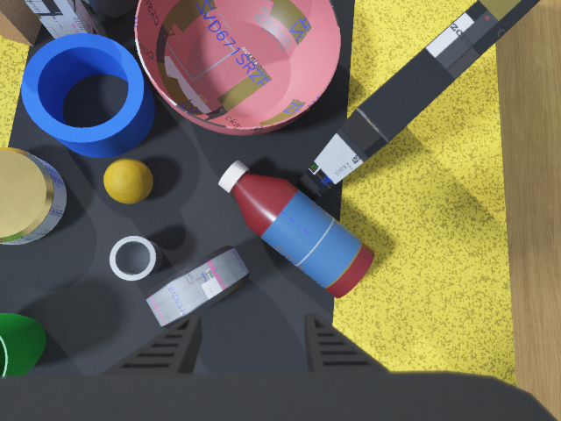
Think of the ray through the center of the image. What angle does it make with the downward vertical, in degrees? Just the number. 11
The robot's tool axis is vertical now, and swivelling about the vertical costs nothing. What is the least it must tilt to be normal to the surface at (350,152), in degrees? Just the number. 90
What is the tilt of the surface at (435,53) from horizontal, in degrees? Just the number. 0
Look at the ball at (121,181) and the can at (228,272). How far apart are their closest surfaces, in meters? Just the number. 0.079
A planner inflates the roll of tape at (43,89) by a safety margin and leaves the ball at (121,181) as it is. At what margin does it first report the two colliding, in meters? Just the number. 0.014
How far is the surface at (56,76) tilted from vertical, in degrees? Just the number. 0
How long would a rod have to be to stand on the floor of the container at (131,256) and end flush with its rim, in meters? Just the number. 0.032
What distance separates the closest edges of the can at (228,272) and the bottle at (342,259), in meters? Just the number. 0.024
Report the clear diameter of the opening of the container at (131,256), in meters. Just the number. 0.030
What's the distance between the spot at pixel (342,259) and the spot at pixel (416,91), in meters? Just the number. 0.164
